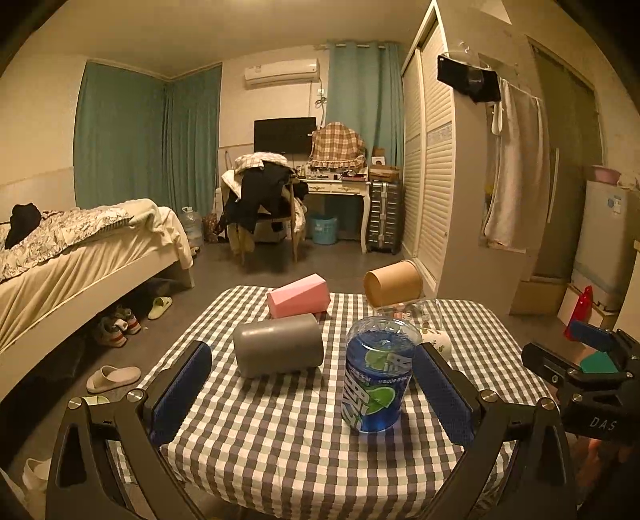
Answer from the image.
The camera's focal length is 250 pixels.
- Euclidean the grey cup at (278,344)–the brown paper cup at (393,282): 0.24 metres
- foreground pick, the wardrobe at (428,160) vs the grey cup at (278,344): the grey cup
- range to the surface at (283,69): 2.09 metres
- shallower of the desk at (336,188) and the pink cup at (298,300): the pink cup
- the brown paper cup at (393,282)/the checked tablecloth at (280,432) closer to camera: the checked tablecloth
